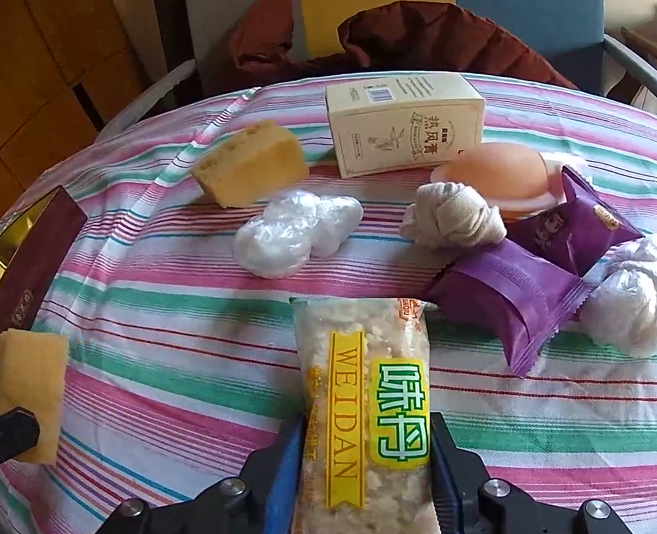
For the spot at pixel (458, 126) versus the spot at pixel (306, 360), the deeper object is the spot at pixel (458, 126).
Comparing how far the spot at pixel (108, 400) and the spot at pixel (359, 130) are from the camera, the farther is the spot at pixel (359, 130).
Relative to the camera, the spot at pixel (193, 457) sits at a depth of 127 millimetres.
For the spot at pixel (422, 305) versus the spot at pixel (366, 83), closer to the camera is the spot at pixel (422, 305).
